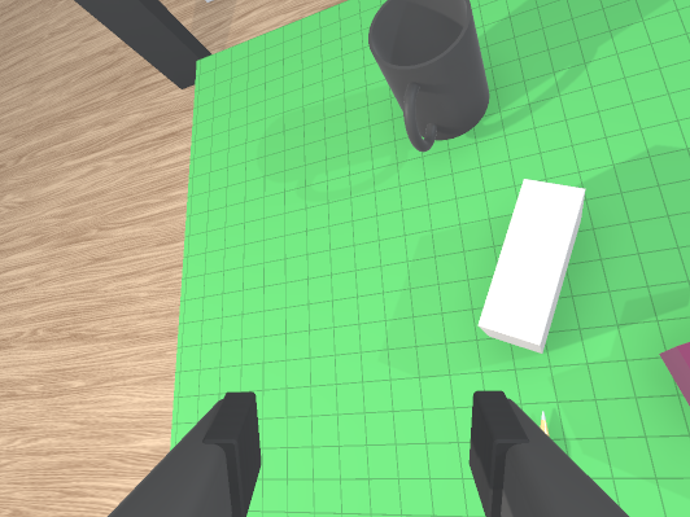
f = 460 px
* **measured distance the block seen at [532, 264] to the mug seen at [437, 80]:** 6.4 inches.
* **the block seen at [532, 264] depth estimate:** 12.6 inches.
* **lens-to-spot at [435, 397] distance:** 15.2 inches.
